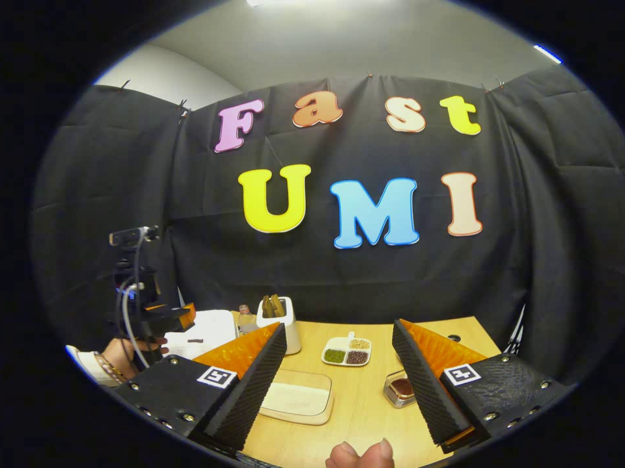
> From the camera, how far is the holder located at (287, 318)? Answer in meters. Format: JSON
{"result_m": 0.623}
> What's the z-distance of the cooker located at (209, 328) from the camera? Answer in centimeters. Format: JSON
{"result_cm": 57.2}
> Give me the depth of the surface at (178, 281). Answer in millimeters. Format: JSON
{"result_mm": 895}
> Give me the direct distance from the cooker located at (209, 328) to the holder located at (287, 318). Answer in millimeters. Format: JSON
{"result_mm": 278}
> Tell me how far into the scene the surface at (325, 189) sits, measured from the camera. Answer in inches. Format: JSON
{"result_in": 31.0}
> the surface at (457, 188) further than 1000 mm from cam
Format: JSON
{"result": false}
